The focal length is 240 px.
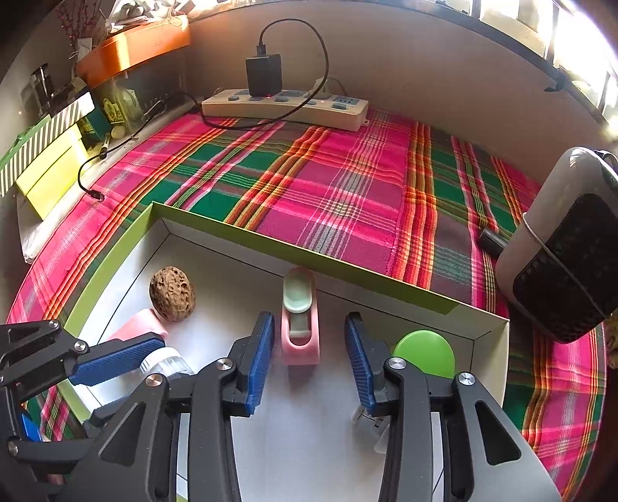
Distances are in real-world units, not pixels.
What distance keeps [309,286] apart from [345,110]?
0.247 m

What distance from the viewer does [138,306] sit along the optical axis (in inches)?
5.28

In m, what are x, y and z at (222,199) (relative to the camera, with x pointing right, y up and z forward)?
(-0.073, 0.052, 0.191)

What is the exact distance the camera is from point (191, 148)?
0.252m

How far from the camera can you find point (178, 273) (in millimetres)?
124

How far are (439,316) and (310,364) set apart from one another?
0.076 metres

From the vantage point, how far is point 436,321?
120 millimetres

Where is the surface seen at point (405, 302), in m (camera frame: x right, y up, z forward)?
(0.052, -0.023, 0.117)

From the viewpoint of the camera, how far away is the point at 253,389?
0.072 m

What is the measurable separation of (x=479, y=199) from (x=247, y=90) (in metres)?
0.384

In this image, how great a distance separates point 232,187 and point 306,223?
0.081 metres

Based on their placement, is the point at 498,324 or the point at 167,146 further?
the point at 167,146

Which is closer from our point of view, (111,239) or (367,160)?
(111,239)

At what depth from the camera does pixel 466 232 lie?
0.176 m

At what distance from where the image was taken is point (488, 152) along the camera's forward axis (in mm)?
281

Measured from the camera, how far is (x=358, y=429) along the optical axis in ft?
0.325

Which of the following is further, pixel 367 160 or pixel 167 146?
pixel 167 146
